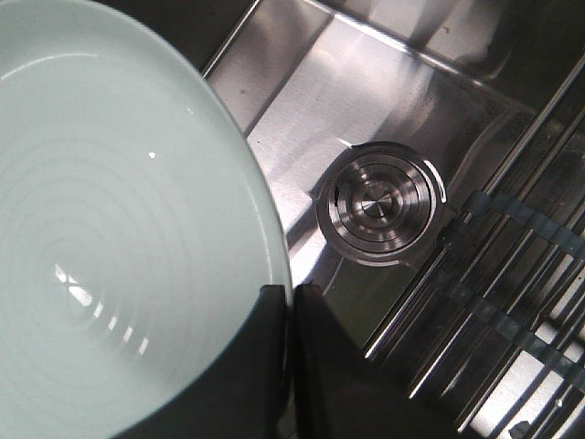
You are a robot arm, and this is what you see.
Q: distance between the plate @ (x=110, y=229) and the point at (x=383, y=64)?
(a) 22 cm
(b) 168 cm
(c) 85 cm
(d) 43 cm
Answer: (d)
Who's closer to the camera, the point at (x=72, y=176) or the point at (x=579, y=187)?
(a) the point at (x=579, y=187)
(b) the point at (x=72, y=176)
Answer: (b)
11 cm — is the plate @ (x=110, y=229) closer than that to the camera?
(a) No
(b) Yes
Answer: (a)
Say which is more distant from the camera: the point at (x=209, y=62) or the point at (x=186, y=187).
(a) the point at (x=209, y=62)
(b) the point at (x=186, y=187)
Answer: (a)
